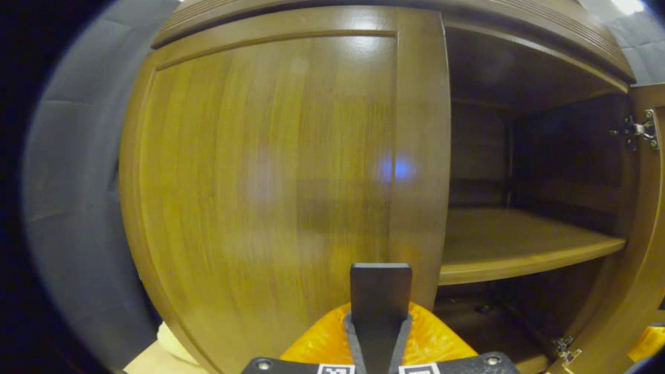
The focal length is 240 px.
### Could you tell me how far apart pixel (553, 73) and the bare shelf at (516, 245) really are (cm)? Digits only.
23.6

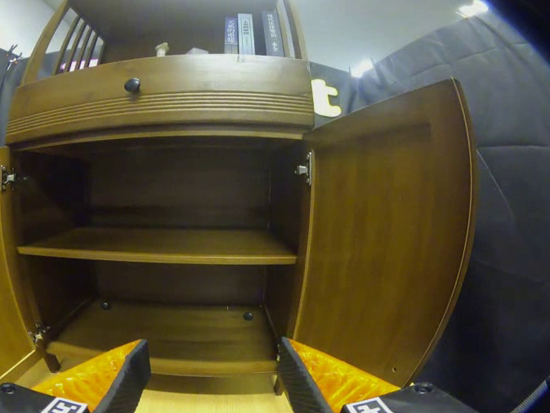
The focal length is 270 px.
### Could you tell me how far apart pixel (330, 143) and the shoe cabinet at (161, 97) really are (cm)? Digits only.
20.5

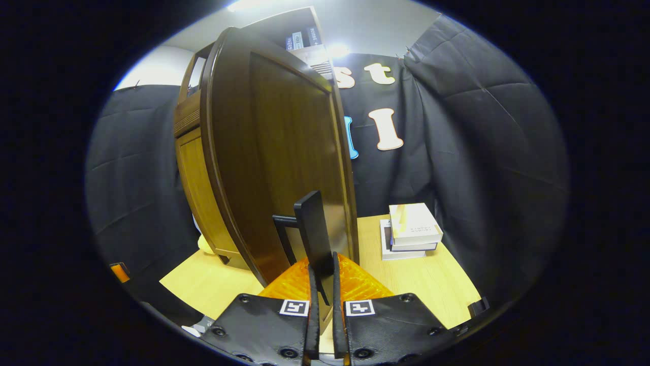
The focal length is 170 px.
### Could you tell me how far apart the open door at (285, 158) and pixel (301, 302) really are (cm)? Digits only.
14.2

